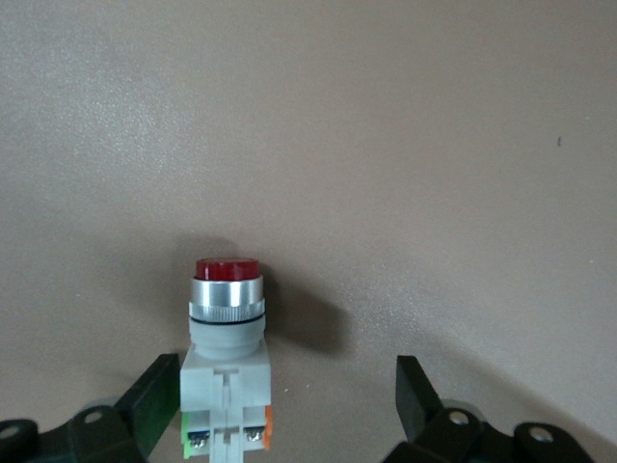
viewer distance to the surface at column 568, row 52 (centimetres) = 18.7
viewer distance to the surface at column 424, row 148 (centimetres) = 17.4
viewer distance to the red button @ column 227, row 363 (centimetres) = 13.0
